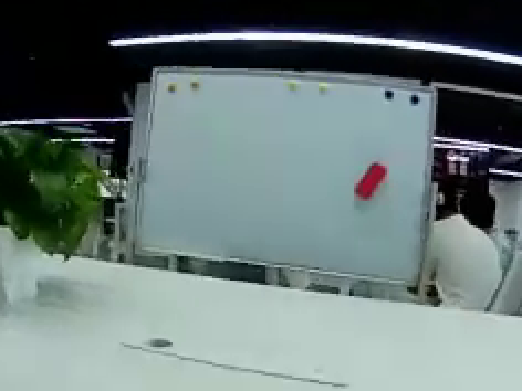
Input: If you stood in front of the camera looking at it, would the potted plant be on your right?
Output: Yes.
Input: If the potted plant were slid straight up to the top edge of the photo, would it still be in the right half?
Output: No.
